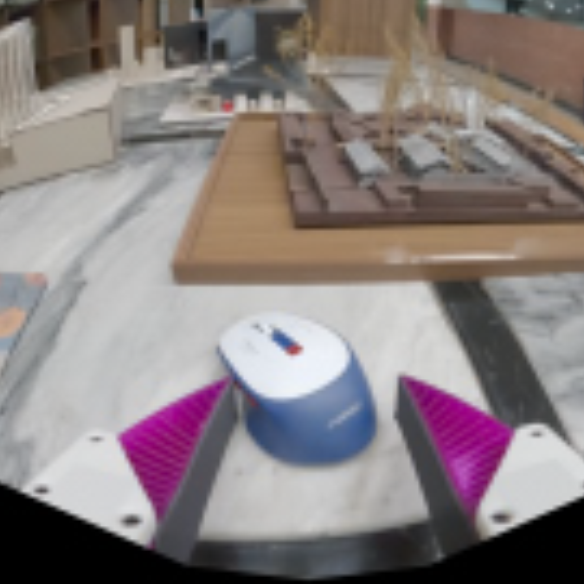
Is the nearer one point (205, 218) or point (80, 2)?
point (205, 218)

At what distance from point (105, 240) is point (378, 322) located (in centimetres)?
26.7

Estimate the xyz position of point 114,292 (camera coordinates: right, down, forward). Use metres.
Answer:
(-0.145, 0.004, 0.287)

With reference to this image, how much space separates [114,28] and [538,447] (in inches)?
125.68

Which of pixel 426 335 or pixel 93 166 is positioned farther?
pixel 93 166

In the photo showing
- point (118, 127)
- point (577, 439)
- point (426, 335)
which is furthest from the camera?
point (118, 127)

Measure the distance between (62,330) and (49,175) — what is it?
34.3 cm

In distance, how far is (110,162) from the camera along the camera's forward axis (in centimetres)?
49.1

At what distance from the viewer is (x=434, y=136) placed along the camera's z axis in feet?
1.490

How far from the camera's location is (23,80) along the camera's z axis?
0.410 metres

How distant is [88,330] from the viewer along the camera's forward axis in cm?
25.4

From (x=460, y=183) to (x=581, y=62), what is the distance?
5751 millimetres

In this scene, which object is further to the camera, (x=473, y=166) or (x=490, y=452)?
(x=473, y=166)

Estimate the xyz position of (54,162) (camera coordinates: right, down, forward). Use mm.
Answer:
(-354, -176, 452)

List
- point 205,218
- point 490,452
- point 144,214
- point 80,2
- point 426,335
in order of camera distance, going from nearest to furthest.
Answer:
point 490,452, point 426,335, point 205,218, point 144,214, point 80,2

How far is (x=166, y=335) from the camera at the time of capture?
25.6 centimetres

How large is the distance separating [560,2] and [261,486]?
7.023 meters

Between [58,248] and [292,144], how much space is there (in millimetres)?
289

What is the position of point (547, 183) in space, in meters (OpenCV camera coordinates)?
(0.293, -0.114, 0.349)

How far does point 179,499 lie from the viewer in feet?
0.291

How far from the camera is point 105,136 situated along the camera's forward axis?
1.514 ft

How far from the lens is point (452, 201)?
33.1 centimetres

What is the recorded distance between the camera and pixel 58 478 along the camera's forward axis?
0.259ft
